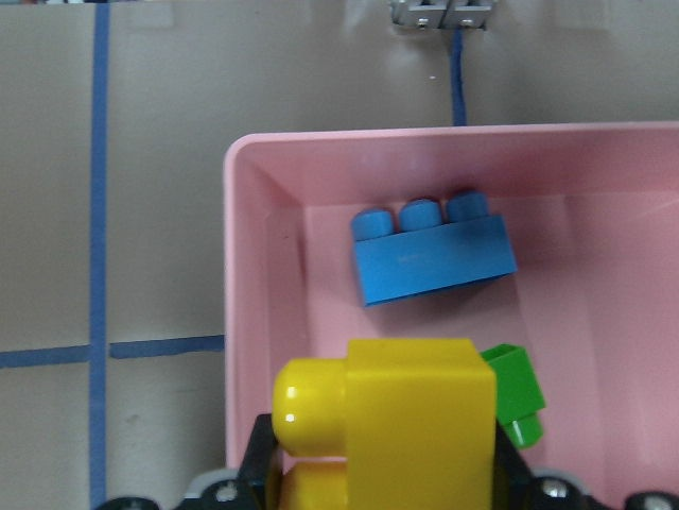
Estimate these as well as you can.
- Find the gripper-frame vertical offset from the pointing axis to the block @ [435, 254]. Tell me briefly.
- The gripper should go 4.3 centimeters up.
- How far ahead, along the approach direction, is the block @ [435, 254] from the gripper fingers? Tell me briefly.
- 14.6 centimeters or so.
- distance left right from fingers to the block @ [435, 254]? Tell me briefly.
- 4.3 centimeters right to line up with the block @ [435, 254].
